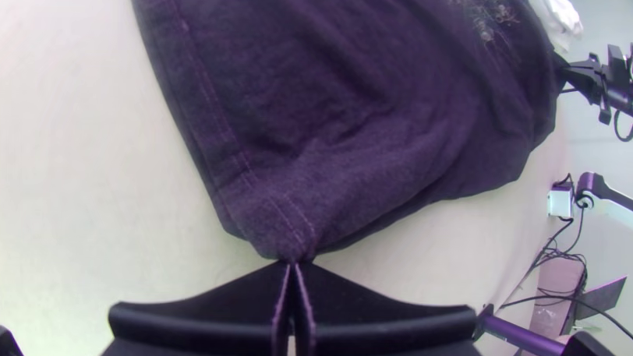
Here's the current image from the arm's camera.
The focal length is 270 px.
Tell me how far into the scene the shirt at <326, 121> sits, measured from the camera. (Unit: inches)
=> 8.5 inches
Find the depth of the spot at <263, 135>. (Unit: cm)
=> 19.0 centimetres
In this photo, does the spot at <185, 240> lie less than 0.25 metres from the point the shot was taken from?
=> Yes
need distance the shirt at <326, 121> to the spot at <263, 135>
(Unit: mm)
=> 55 millimetres
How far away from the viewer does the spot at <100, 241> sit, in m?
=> 0.144 metres
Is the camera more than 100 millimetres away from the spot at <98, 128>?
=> Yes
